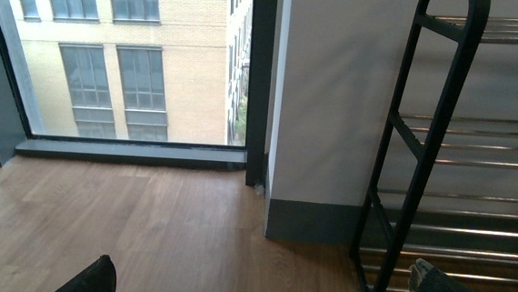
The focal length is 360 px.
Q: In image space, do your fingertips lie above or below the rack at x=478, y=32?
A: Below
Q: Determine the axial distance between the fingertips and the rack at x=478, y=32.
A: 34.8 cm
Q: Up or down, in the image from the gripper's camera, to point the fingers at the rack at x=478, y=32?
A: Up
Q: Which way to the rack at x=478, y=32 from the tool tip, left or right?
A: Right
